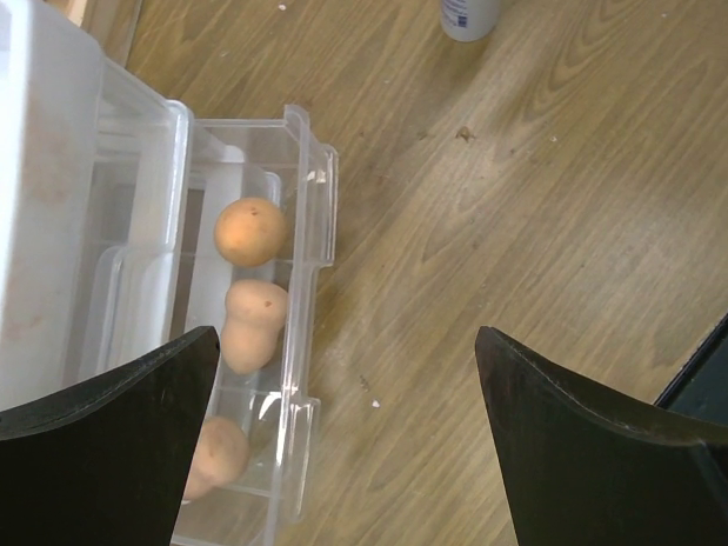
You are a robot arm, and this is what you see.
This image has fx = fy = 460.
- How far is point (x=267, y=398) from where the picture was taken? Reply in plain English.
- The distance between the lens and point (x=267, y=398) is 35.9 centimetres.
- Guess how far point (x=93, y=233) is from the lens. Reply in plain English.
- The depth of point (x=93, y=233) is 20.6 centimetres.
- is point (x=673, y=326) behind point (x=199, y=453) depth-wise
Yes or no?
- yes
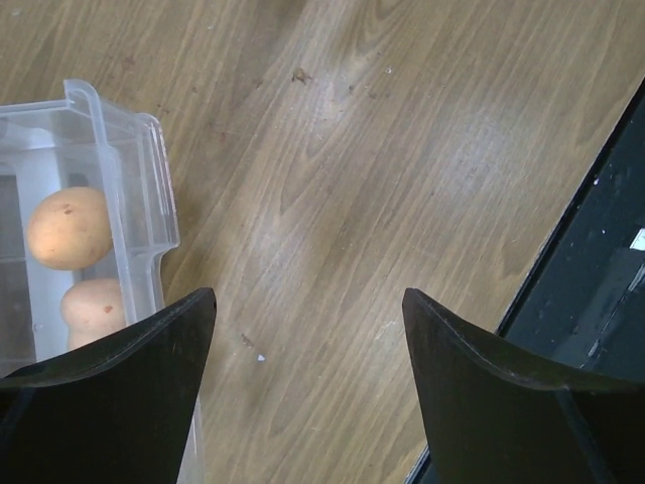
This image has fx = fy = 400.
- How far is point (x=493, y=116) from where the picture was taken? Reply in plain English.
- The distance between the lens and point (x=493, y=116) is 28.4 centimetres.
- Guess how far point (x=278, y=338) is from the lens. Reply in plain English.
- The depth of point (x=278, y=338) is 30.3 centimetres.
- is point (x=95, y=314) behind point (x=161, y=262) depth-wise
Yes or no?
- no
